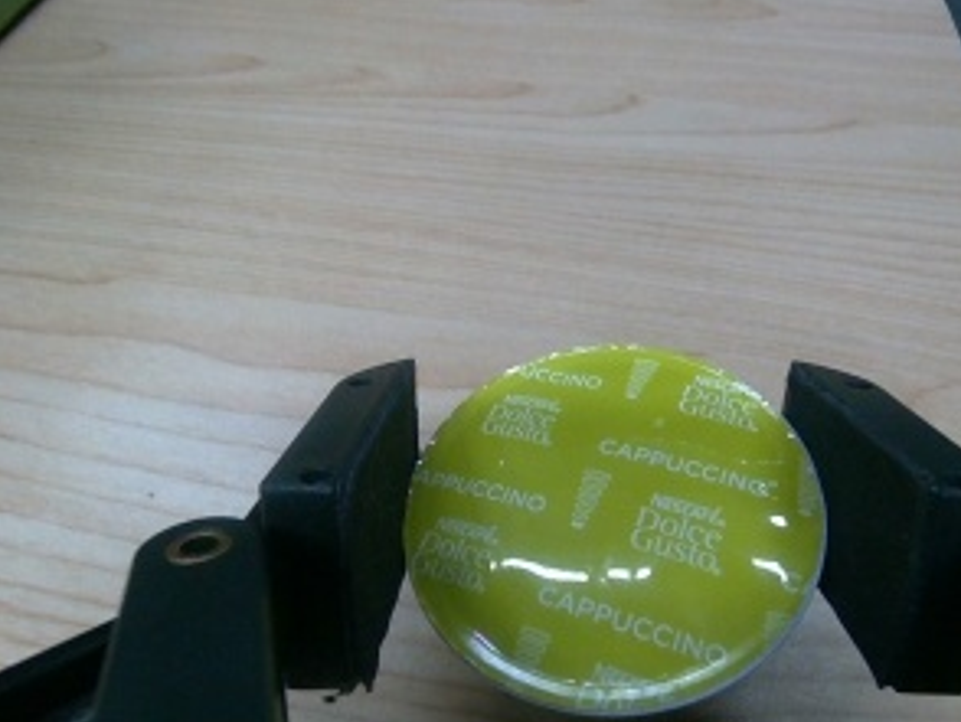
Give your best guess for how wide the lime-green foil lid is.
4.5 cm.
